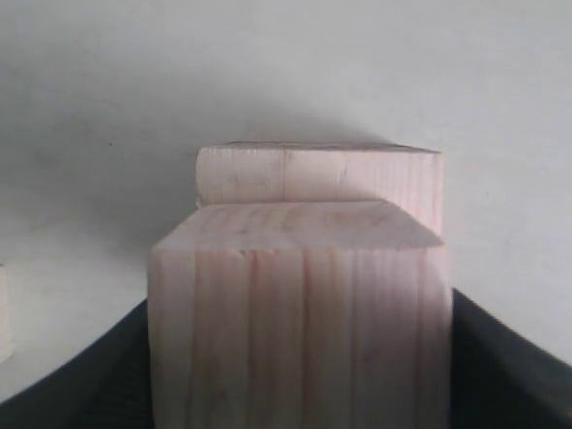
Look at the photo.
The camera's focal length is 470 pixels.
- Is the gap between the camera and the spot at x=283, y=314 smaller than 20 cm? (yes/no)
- Yes.
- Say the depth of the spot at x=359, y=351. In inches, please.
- 3.7 in or so.
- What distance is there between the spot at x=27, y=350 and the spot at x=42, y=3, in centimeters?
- Estimated: 17.2 cm.
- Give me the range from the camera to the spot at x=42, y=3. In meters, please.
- 0.221 m or so.
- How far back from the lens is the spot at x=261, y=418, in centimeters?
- About 9.6 cm from the camera.
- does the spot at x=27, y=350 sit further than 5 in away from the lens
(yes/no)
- Yes.
